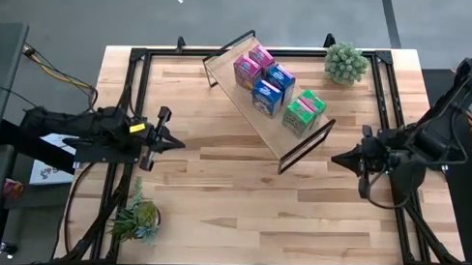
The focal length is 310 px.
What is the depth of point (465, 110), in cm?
69.2
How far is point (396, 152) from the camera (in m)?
0.737
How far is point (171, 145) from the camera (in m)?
0.851
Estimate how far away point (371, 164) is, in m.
0.682
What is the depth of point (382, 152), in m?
0.719
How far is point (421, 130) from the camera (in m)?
0.695
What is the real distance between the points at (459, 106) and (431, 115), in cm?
16.7
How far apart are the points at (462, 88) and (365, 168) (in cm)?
28.9
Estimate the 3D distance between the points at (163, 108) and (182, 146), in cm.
11.8
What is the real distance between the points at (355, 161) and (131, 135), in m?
0.591
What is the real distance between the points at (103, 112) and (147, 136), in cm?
12.7
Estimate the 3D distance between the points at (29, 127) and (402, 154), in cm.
101.2
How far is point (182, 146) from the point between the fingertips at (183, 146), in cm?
0.6
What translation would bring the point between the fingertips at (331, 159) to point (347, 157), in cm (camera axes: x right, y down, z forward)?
3.7, -0.8, -1.9
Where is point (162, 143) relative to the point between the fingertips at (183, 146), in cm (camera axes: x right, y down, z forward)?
-5.5, -1.0, -1.6
